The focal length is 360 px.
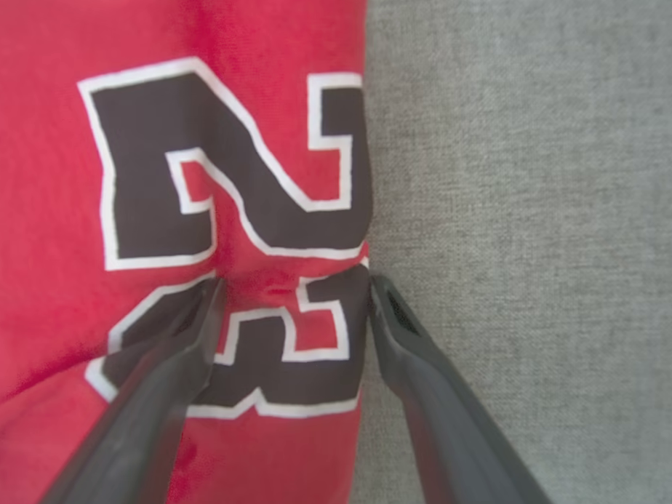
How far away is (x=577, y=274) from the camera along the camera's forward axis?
0.309 feet

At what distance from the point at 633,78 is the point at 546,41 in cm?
2.3

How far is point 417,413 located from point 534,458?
0.172 feet

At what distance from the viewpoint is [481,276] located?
0.10 m

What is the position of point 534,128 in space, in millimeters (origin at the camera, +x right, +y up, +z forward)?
(49, 31, 94)

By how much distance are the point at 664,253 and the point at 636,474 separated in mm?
61

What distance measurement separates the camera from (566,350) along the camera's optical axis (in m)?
0.10

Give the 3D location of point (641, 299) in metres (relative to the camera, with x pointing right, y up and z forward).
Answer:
(0.077, -0.012, 0.093)

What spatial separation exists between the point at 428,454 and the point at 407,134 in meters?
0.08

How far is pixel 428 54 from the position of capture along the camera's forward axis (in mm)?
96

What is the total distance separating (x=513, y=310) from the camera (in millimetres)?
96

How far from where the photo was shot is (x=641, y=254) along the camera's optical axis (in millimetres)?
92

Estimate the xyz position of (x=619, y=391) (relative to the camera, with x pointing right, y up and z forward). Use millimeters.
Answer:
(75, -37, 95)

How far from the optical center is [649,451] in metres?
0.10

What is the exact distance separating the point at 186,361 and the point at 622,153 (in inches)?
4.53

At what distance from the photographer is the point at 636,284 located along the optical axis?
0.09 m

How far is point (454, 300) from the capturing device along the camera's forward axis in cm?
9.8

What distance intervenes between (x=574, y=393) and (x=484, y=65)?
0.291 feet
